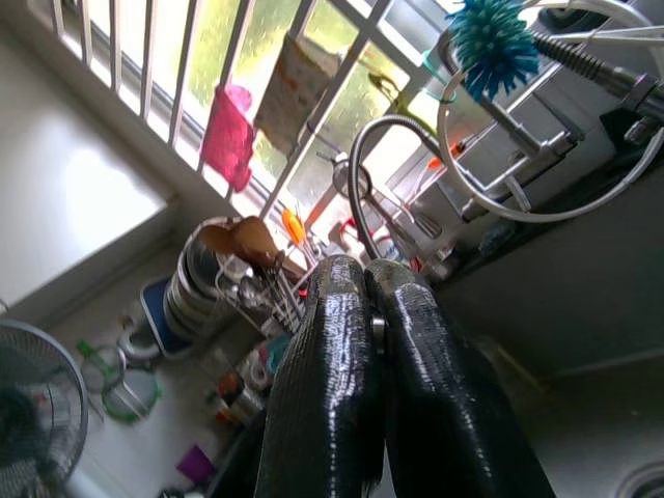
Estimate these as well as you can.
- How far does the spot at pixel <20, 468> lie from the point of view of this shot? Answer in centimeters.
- 72.6 cm
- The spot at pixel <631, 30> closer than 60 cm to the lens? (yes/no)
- yes
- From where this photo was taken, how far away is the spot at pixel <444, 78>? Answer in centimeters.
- 54.3 cm
